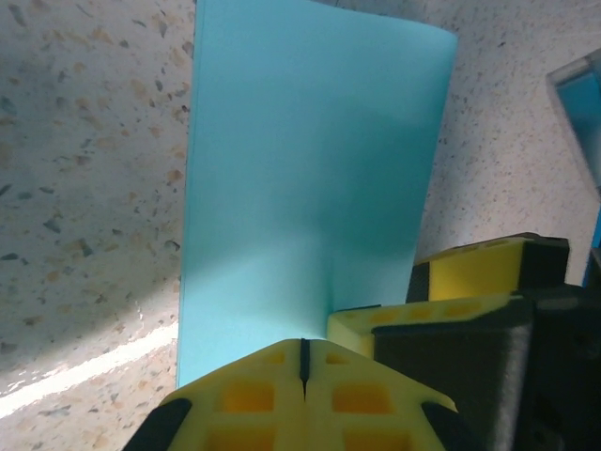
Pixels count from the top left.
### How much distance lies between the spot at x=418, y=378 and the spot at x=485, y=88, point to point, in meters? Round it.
0.17 meters

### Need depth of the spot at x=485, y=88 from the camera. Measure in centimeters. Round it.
19 centimeters

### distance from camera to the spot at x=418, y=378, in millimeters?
93 millimeters

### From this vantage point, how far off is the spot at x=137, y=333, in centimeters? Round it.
10 centimeters

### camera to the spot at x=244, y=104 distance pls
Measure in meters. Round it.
0.11 meters

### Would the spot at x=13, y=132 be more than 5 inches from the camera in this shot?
no

